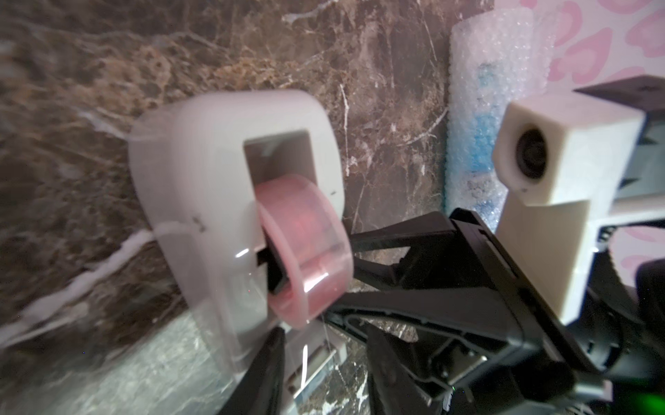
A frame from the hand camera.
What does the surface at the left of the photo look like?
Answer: It is a brown, marble-like surface with pale, irregular veins running through it.
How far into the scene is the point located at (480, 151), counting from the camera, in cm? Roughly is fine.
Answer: 26
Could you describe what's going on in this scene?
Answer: A black gripper is reaching in from the right with its fingers around a clear, pinkish roll set in a white tape dispenser. The dispenser is on a brown marbled surface, and the picture is a bit blurry. Near the top right there is something in bubble wrap beside a pink and white heart pattern.
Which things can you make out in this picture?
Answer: I can see a white tape dispenser with a pinkish roll, a black gripper, a white camera-like part, something in bubble wrap and a pink and white patterned material.
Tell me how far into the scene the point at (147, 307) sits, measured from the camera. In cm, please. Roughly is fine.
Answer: 9
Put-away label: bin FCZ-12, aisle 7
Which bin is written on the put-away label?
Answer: Bin FCZ-12
